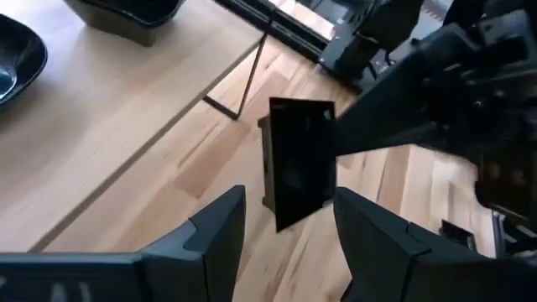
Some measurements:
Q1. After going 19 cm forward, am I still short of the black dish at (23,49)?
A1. no

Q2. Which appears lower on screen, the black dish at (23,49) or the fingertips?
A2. The fingertips are lower in the picture.

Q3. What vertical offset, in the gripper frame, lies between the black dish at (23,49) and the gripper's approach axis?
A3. Jog 5.9 cm up.

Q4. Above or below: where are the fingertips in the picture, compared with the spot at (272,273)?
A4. The fingertips appear above the spot at (272,273) in the picture.

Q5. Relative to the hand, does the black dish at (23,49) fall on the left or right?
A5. I'm going with left.

